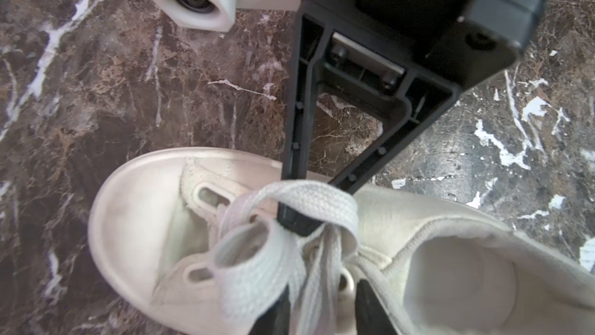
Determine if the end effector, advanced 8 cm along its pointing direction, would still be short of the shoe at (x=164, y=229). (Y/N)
N
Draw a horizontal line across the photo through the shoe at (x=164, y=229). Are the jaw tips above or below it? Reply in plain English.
In the photo, the jaw tips are below the shoe at (x=164, y=229).
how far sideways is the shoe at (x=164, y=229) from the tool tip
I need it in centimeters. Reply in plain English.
The side offset from the fingertips to the shoe at (x=164, y=229) works out to 7.8 cm to the left.
